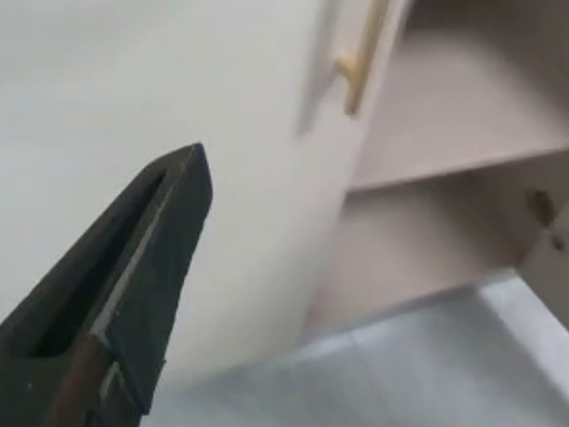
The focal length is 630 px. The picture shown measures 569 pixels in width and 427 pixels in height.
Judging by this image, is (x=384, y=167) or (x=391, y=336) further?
(x=391, y=336)

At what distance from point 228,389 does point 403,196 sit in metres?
0.367

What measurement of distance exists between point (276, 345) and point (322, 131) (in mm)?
374

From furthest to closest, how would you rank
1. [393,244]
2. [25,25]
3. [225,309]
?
[393,244] → [225,309] → [25,25]

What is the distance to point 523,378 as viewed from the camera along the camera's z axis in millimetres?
930

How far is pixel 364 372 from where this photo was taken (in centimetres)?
90.3

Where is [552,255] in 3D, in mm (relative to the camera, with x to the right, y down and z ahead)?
(377, 61, 833)

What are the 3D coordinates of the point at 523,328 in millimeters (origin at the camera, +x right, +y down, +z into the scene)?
(392, 190, 979)

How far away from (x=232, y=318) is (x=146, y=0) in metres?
0.404

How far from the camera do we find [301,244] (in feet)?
2.003

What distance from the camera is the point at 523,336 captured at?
3.192 ft

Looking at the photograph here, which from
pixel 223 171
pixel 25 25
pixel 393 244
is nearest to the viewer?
pixel 25 25

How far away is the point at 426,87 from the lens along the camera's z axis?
710mm

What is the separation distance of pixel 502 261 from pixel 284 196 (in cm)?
49.7

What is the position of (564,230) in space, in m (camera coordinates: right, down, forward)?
(0.379, 0.025, 0.800)

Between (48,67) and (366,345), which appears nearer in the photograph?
(48,67)

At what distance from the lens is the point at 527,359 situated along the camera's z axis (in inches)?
37.43

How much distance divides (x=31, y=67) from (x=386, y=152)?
0.370m

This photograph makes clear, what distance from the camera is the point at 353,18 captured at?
0.399 meters

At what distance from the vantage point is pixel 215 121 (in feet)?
1.406

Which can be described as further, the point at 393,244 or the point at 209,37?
the point at 393,244

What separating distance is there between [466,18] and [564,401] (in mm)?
602

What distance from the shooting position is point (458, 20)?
80.8 centimetres
